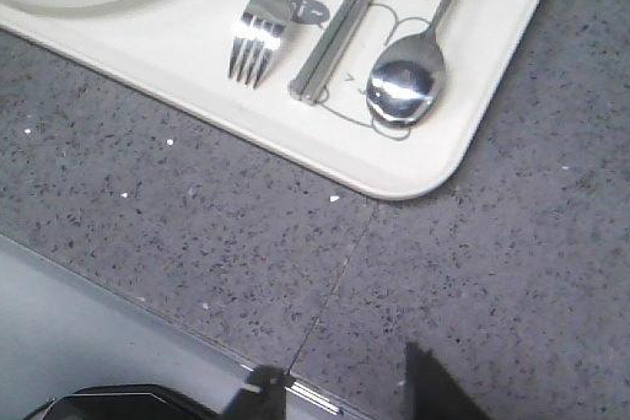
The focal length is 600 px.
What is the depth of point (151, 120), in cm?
31.0
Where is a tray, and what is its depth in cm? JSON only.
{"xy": [161, 41], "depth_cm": 32.3}
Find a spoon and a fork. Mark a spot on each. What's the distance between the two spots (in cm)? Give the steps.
Spoon: pixel (407, 81), depth ≈ 30.1 cm
Fork: pixel (259, 28), depth ≈ 31.4 cm
Offset in the image plane ≈ 8.1 cm
Depth offset = 31.4 - 30.1 = 1.3 cm
Straight-line distance = sqrt(offset in the image plane^2 + depth offset^2) = sqrt(8.1^2 + 1.3^2) = 8.2 cm
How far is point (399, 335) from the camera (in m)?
0.272
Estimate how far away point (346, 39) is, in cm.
32.1
